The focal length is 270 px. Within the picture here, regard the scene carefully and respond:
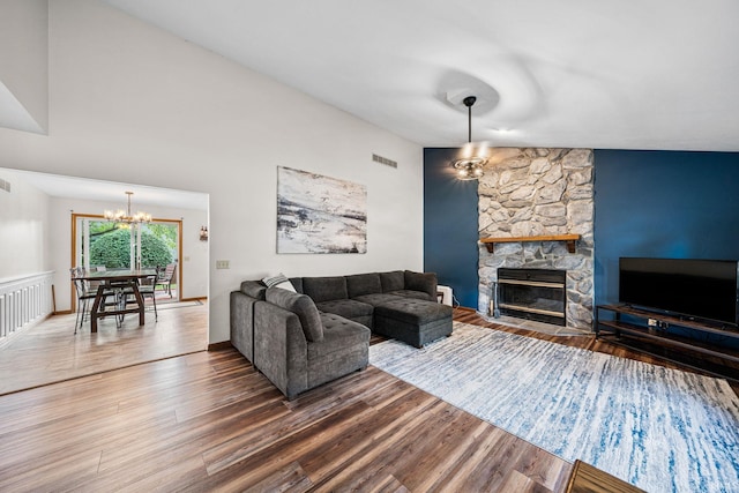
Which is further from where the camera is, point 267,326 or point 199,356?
point 199,356

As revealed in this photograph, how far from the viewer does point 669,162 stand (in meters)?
3.79

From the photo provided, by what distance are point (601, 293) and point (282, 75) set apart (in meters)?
5.69

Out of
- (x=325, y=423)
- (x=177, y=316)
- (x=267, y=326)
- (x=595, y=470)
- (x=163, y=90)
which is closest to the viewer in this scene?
(x=595, y=470)

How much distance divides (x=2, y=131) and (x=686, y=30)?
207 inches

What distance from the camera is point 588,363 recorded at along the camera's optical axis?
3.05 m

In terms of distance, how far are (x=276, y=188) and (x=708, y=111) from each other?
4.82 m

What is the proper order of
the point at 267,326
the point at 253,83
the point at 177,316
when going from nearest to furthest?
the point at 267,326
the point at 253,83
the point at 177,316

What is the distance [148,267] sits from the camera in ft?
21.3

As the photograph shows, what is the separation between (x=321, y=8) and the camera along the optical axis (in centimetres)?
253

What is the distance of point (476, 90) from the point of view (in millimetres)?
3270

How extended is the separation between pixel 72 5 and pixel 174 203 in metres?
3.98

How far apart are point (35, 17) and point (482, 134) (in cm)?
523

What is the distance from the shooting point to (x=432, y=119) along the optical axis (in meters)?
4.45

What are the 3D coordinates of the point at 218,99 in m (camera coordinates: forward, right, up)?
(3.40, -1.88, 1.83)

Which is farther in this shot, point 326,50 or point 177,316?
point 177,316

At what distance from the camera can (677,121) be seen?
9.62 feet

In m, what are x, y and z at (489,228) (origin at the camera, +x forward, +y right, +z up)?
(5.31, 2.33, 0.36)

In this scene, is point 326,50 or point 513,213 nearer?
point 326,50

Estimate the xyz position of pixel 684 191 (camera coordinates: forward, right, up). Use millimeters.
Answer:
(3689, 4256, 750)

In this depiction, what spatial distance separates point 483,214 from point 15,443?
6105 millimetres

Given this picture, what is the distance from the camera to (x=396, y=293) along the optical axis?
486 cm

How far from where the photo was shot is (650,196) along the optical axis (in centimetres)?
389
